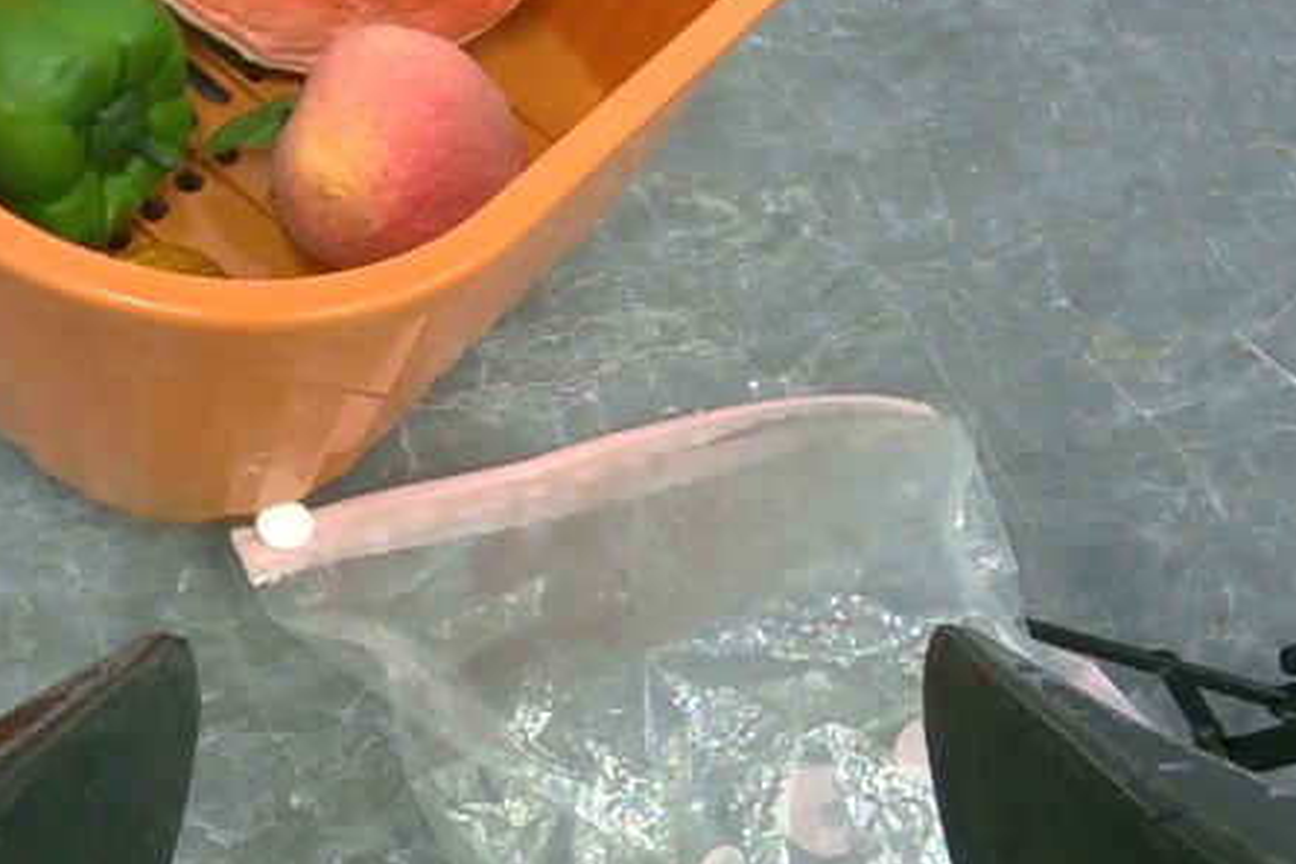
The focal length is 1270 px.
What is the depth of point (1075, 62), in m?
0.585
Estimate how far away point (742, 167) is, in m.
0.496
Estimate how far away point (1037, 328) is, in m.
0.513
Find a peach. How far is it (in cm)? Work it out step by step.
Position in the image: (401, 147)
Edges: (283, 223), (479, 66)
Span in pixels = √((479 − 283)² + (223 − 66)²) = 251 px
Physical span ≈ 7.1 cm
Distance = focal length × physical span ÷ span in pixels = 1270 × 7.1 ÷ 251 = 35.9 cm
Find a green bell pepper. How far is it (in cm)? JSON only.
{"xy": [21, 39], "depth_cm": 32.1}
